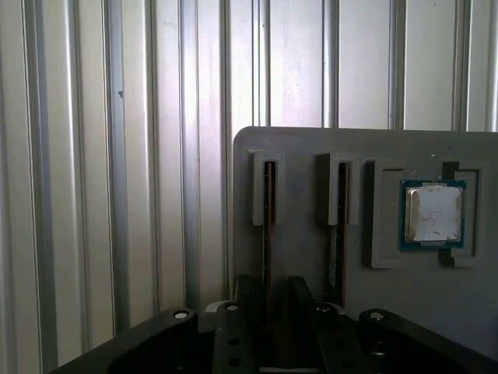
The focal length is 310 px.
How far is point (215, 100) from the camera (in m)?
0.168
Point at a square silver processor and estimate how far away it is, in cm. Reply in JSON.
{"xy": [433, 218], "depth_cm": 16.1}
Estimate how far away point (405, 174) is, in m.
0.165
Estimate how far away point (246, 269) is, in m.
0.165
